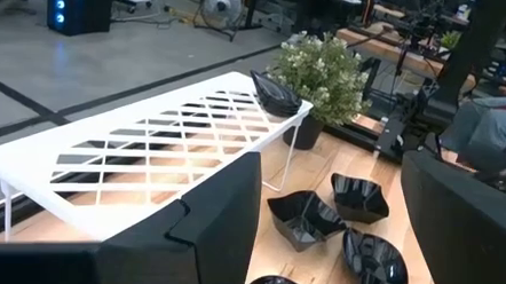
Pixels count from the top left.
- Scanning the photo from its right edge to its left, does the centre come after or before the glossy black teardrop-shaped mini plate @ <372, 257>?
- after
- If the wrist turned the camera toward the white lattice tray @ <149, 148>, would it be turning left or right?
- left
